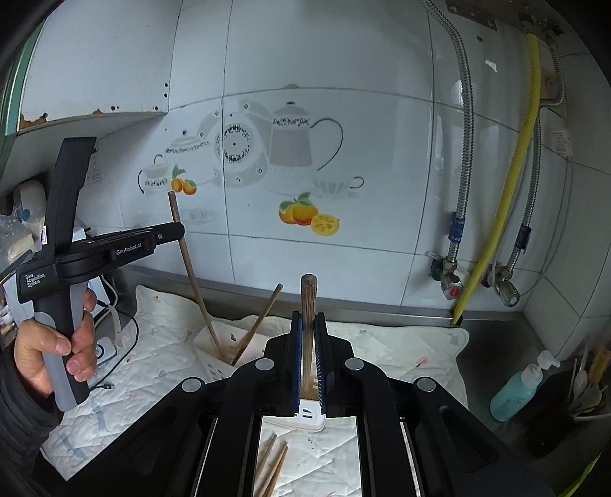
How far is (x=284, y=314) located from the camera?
43.9 centimetres

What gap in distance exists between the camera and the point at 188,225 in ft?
1.392

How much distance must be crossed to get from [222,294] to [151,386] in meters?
0.246

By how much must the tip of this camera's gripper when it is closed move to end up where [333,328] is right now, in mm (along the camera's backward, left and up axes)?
(-292, -52, -91)

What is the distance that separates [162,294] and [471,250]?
2.145ft

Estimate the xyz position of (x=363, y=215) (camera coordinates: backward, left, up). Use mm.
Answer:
(-353, -91, 70)

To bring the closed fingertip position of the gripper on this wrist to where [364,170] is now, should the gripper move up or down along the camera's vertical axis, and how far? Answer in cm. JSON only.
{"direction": "up", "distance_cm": 16.8}

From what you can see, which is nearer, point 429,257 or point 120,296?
point 429,257

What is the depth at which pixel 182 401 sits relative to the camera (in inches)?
2.14

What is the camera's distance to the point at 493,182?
0.900ft

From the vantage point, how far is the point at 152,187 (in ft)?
1.311

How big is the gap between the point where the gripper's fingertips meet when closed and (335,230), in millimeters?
263

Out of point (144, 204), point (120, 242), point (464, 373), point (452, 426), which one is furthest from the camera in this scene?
point (144, 204)

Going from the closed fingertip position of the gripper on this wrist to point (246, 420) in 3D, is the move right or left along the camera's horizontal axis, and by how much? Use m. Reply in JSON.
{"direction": "left", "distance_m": 0.017}

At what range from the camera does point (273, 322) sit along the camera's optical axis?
43.8 centimetres

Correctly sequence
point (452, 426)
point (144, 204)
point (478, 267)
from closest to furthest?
point (452, 426) → point (478, 267) → point (144, 204)

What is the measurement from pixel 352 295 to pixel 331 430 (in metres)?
0.243

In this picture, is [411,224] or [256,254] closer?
[411,224]

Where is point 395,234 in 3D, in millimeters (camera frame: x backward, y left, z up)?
(-355, -146, 41)

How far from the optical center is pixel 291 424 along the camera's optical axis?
0.975ft

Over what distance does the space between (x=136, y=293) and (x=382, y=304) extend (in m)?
0.602

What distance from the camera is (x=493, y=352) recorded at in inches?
15.15

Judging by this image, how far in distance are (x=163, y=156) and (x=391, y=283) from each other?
494 mm

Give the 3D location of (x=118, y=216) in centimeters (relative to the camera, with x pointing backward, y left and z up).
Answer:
(-45.7, 47.9, 11.1)

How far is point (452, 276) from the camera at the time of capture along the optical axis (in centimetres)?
30.9

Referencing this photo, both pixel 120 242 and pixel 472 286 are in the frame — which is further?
pixel 472 286

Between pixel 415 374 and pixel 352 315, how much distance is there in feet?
0.598
